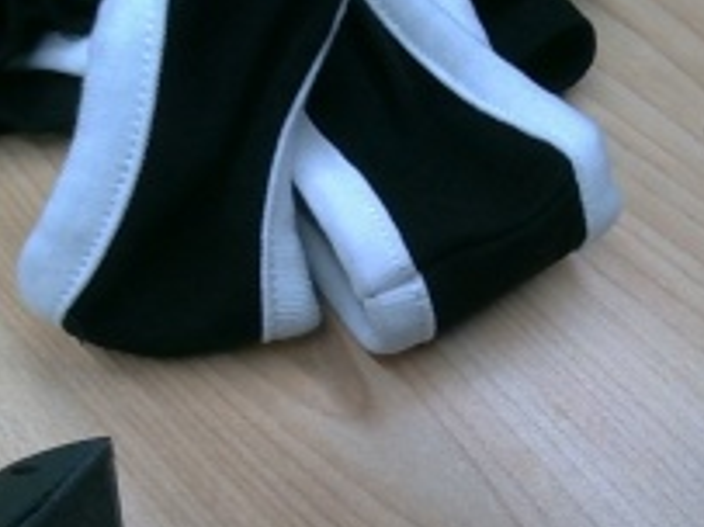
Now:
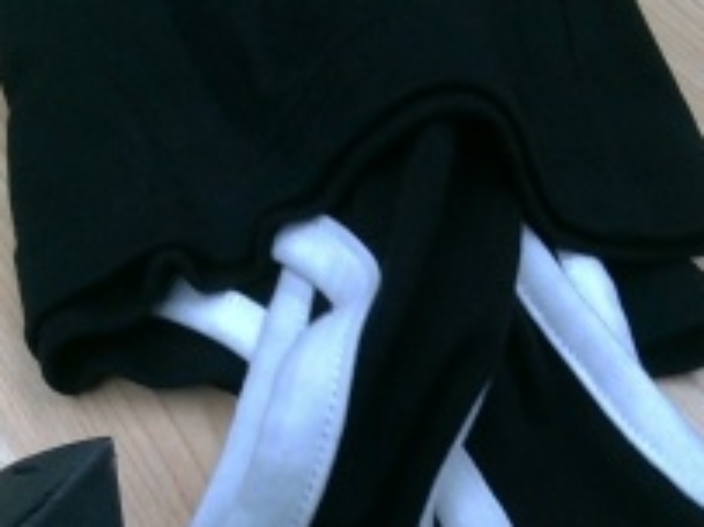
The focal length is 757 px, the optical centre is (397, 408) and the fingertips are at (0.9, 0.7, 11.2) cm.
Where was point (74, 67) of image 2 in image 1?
out of view
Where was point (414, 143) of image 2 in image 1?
out of view
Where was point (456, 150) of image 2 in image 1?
out of view
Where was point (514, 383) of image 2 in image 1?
[369, 78]
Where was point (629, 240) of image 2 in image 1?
out of view
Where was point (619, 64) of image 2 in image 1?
out of view
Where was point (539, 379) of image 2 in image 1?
[392, 73]
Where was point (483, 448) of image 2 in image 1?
[335, 125]
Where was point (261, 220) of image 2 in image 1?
out of view
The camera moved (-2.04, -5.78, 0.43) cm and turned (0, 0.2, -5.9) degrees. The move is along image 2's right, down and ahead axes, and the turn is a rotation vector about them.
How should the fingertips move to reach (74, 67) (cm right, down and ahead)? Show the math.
In image 1: out of view, so can't triangulate
Estimated depth: about 15.7 cm
Right of the camera = (x - centre x) * depth / focal length = (74 - 397) * 15.7 / 757 = -6.7 cm
Down from the camera = (y - centre y) * depth / focal length = (67 - 408) * 15.7 / 757 = -7.1 cm
From the fingertips = (right, down, depth) - fingertips = (-6.7, -7.1, 15.7) - (0.9, 0.7, 11.2) = (-7.6, -7.8, 4.5) cm
Would closing now pinch that exact spot? no
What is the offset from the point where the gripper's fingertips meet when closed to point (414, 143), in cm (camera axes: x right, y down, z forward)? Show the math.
In image 1: out of view, so can't triangulate
Estimated depth: about 11.8 cm
Right of the camera = (x - centre x) * depth / focal length = (414 - 397) * 11.8 / 757 = 0.3 cm
Down from the camera = (y - centre y) * depth / focal length = (143 - 408) * 11.8 / 757 = -4.1 cm
From the fingertips = (right, down, depth) - fingertips = (0.3, -4.1, 11.8) - (0.9, 0.7, 11.2) = (-0.6, -4.8, 0.6) cm
Would closing now pinch that exact spot? no
